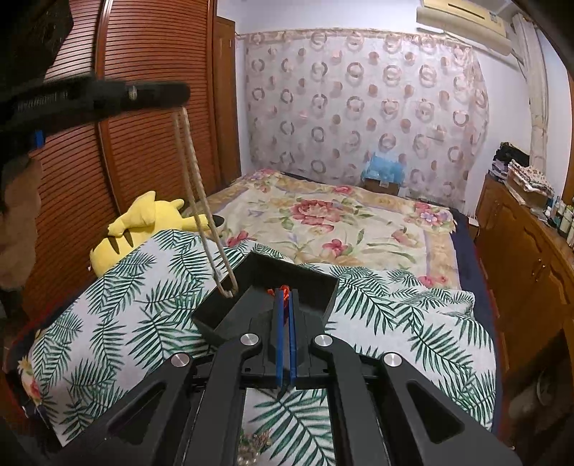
What depth would a depth sensor at the camera report for the spot at <162, 301>?
[A] 0.7 m
[B] 0.2 m
[C] 0.5 m
[D] 0.3 m
Answer: D
How far from the spot at <287, 180> is the spot at <247, 153>?
[A] 1.9 m
[B] 3.1 m
[C] 1.1 m
Answer: C
is the spot at <159, 221> closer than 0.3 m to the camera
[A] Yes
[B] No
Answer: B
Please estimate how far the spot at <251, 154> lies from the spot at <159, 221>.
[A] 1.8 m
[B] 2.9 m
Answer: A
